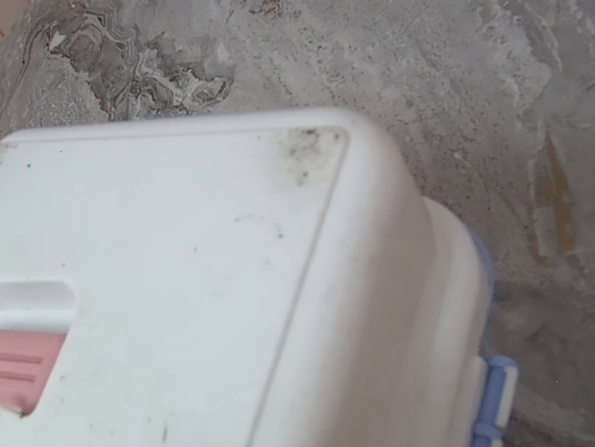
Operator: Would the spot at pixel 137,91 be farther from the viewpoint than the spot at pixel 368,345? (Y/N)
Robot: Y.
Operator: How far is the spot at pixel 260,198 from me, looking through this camera? Reply in plain English.
Robot: Seen from the camera, the spot at pixel 260,198 lies at a depth of 0.108m.
Operator: What's the depth of the spot at pixel 5,346 in this frame? Reply in plain English.
Robot: From the viewpoint of this photo, the spot at pixel 5,346 is 0.120m away.
Operator: Taking the spot at pixel 150,160 as the reference, how far behind it is the spot at pixel 114,69 in depth? Reply in plain English.
Robot: The distance from the camera to the spot at pixel 114,69 exceeds that to the spot at pixel 150,160 by 0.277m.
Operator: Give me the range from the camera to the spot at pixel 68,10. Reply in plain English.
Robot: Looking through the camera, the spot at pixel 68,10 is about 0.485m away.
Operator: I need the actual distance from the spot at pixel 260,198 to the spot at pixel 5,346, not the on-screen one. Reply in plain English.
Robot: The direct distance between the spot at pixel 260,198 and the spot at pixel 5,346 works out to 0.072m.
Operator: For the log: distance between the spot at pixel 68,10 and the spot at pixel 150,160? Reply in plain English.
Robot: Between the spot at pixel 68,10 and the spot at pixel 150,160, the distance is 0.433m.
